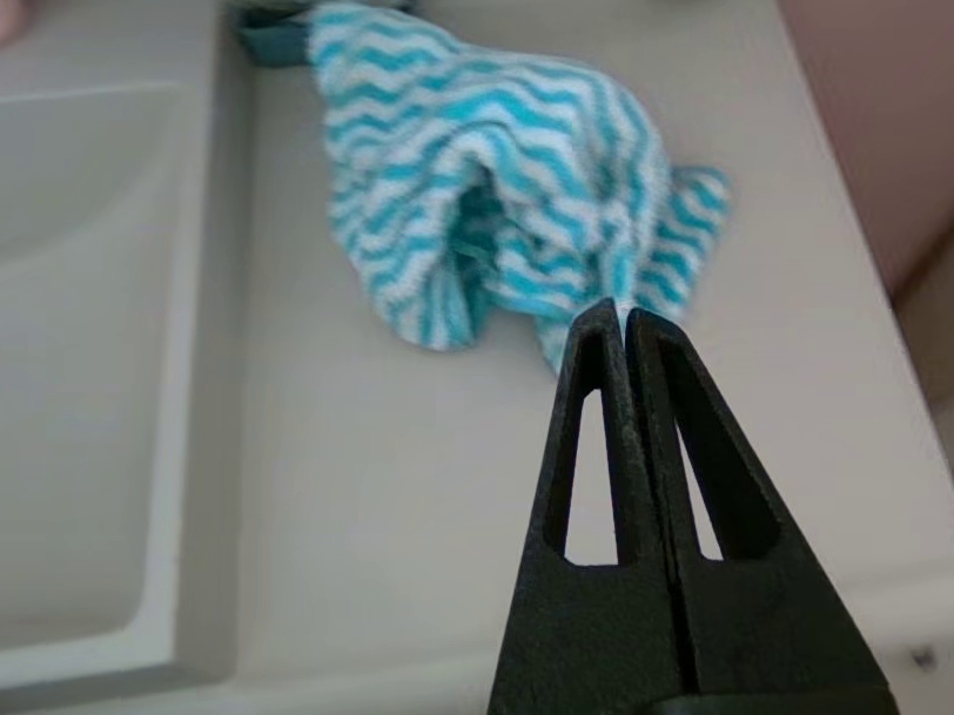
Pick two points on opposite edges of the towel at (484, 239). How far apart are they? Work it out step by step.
Physical size ≈ 15.8 cm
Endpoints: (454, 349), (536, 55)
Size in the image = √((536 - 454)² + (349 - 55)²) = 305 px
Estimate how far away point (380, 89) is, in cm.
40.5
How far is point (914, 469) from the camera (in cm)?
40.6
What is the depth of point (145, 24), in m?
0.452
